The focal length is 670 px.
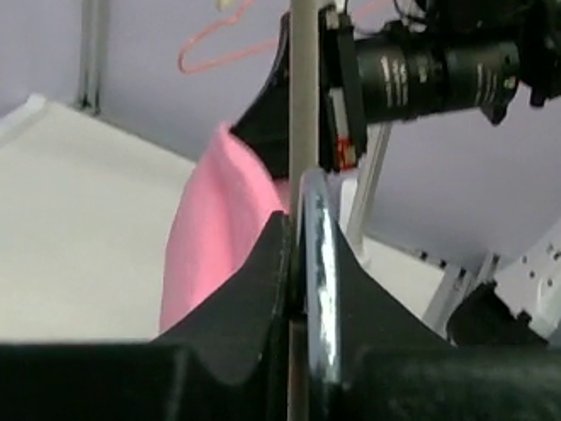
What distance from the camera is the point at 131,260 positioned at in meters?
0.825

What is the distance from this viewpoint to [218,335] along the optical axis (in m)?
0.084

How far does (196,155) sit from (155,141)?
9.6 cm

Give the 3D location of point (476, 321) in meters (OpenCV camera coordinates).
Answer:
(0.186, 0.105, 0.632)

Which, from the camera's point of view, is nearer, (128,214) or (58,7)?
(128,214)

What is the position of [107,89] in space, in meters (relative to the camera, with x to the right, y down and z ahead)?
(-0.303, -0.215, 1.166)

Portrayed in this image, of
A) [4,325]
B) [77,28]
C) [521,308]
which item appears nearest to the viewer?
[521,308]

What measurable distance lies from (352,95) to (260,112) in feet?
0.185

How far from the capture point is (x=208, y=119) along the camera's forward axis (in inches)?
43.19

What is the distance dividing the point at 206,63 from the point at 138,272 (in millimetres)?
394

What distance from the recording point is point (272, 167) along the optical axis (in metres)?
0.403

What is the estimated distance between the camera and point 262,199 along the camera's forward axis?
1.214 feet

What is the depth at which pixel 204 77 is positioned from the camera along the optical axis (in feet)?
3.485

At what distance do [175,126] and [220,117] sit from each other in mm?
92

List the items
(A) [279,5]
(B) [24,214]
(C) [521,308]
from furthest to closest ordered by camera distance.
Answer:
(A) [279,5] > (B) [24,214] > (C) [521,308]

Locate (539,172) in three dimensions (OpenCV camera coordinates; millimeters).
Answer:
(353, -52, 885)

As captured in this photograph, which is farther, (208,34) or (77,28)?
(77,28)

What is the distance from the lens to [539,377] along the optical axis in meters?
0.033

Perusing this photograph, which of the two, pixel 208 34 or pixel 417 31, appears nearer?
pixel 417 31

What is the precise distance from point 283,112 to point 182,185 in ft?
1.978

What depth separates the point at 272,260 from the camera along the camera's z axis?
0.115 metres

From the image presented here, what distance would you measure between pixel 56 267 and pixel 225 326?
29.52 inches

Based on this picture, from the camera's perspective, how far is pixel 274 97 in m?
0.391
